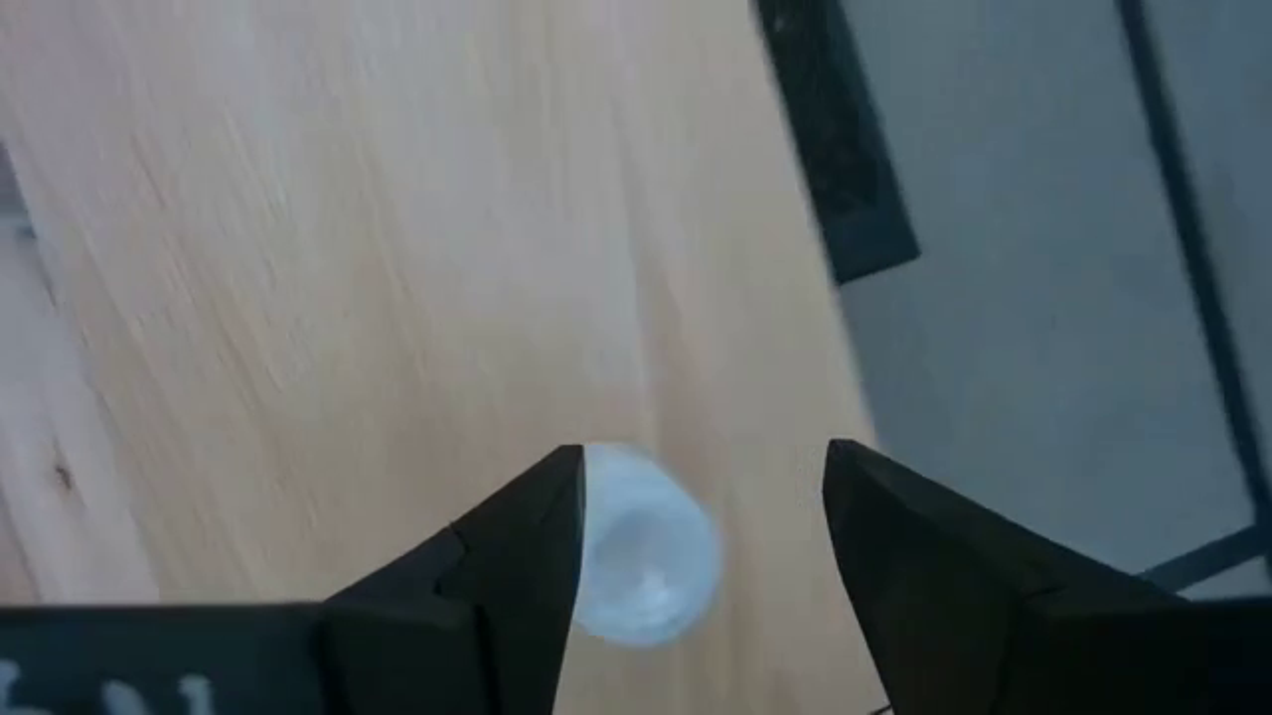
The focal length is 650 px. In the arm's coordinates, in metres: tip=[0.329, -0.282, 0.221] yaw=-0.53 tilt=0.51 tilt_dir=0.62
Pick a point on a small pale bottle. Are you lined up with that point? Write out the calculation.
Small pale bottle: at (640, 545)
Going straight down, the gripper lands at: (622, 454)
Error right in the image: about 0.005 m
Error up in the image: about -0.025 m
Image right, in the arm's axes = (cos(yaw), sin(yaw)) = (cos(-0.53), sin(-0.53)) = (0.863, -0.506)
Image up, in the arm's axes = (-sin(yaw), cos(yaw)) = (0.506, 0.863)
Move = error right * image right + error up * image up = 0.005 * (0.863, -0.506) + (-0.025) * (0.506, 0.863) = (-0.008, -0.024) m
New position = tip + move = (0.329, -0.282) + (-0.008, -0.024) = (0.321, -0.306) m
Length of the move = sqrt((-0.008)^2 + (-0.024)^2) = 0.025 m
Lined up (within 0.02 m)? 0.025 >= 0.02, so no
